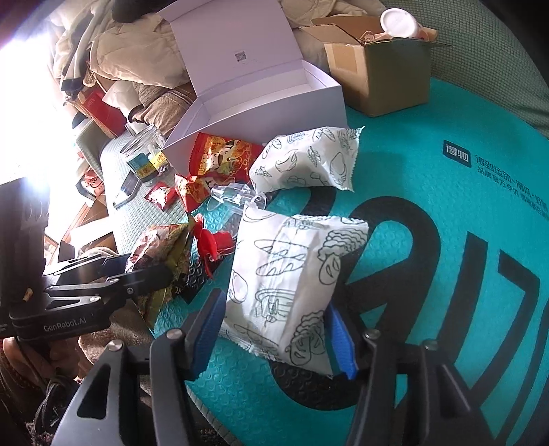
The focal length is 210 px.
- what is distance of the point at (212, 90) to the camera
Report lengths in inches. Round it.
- 13 inches
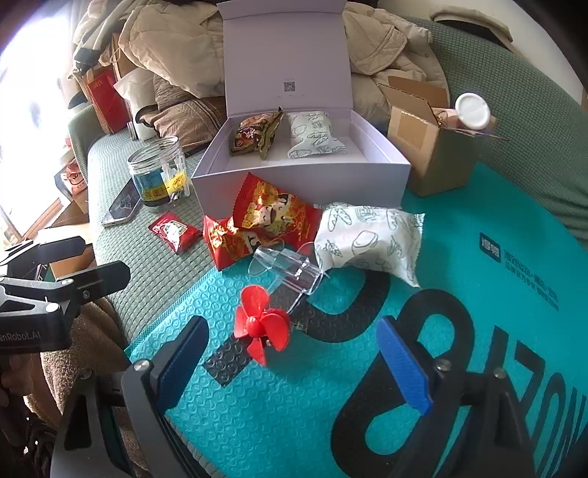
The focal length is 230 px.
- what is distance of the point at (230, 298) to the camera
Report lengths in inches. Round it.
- 7 inches
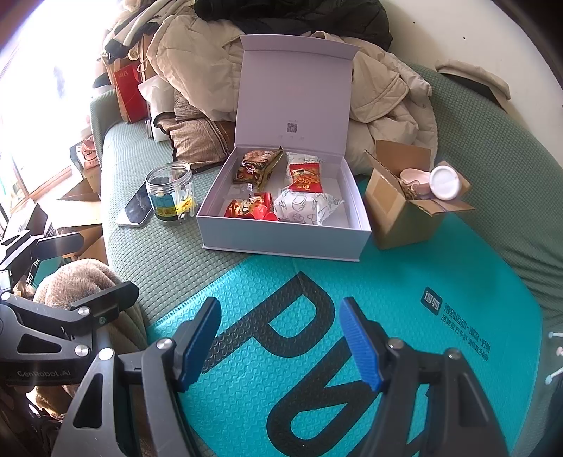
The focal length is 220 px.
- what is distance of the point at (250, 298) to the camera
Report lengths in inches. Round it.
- 10 inches
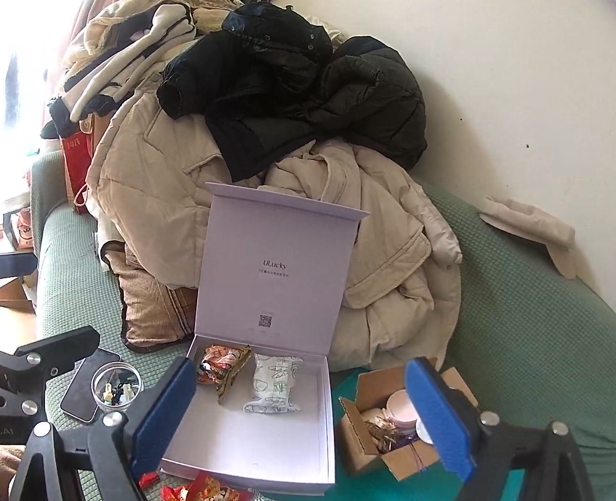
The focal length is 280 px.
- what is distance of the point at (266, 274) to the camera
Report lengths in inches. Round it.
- 17 inches
